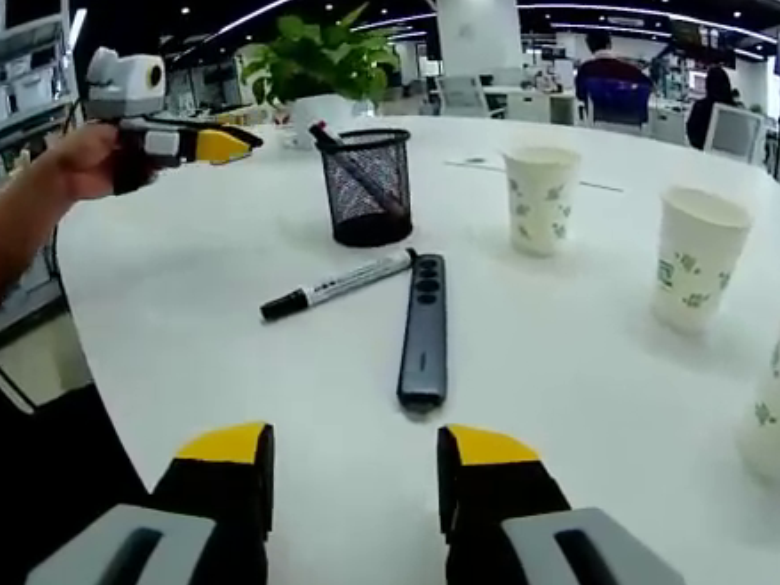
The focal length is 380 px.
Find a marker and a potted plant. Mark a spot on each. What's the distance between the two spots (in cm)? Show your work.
Marker: pixel (375, 271), depth ≈ 29.3 cm
Potted plant: pixel (320, 70), depth ≈ 73.1 cm
Offset in the image plane ≈ 42.3 cm
Depth offset = 73.1 - 29.3 = 43.8 cm
Total distance = √(offset in the image plane² + depth offset²) = √(42.3² + 43.8²) = 60.9 cm
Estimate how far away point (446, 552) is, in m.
0.107
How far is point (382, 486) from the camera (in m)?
0.141
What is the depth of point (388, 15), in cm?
528.5
